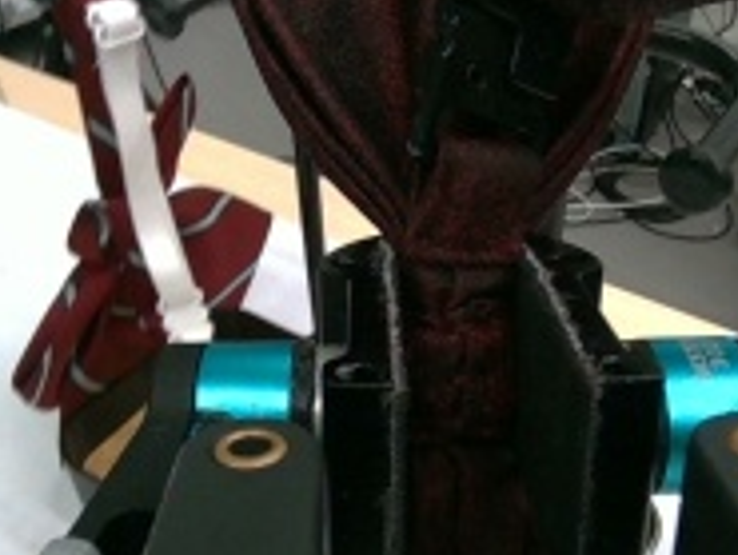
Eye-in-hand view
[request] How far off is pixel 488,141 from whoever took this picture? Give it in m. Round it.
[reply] Roughly 0.09 m.
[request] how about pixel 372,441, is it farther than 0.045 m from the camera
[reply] Yep.
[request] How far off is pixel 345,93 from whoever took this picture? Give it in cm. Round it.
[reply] Roughly 10 cm.
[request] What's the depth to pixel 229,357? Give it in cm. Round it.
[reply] Roughly 9 cm.
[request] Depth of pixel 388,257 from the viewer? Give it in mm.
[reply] Roughly 100 mm.
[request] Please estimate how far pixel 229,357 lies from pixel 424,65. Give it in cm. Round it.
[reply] Roughly 4 cm.
